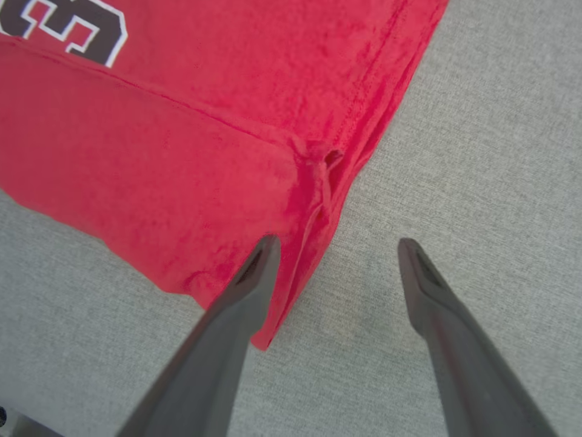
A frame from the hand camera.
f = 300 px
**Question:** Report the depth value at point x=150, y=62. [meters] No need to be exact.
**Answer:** Point x=150, y=62 sits 0.17 meters from the camera.

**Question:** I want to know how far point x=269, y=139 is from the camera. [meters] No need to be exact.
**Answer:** The z-distance from the camera to point x=269, y=139 is 0.16 meters.

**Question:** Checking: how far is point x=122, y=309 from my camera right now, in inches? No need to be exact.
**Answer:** Measured from the camera, point x=122, y=309 is 7 inches away.

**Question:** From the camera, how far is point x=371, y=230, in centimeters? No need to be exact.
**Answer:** Relative to the camera, point x=371, y=230 sits at a depth of 15 centimeters.

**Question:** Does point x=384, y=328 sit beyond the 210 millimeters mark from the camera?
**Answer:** No.

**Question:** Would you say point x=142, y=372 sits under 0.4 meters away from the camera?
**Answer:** Yes.

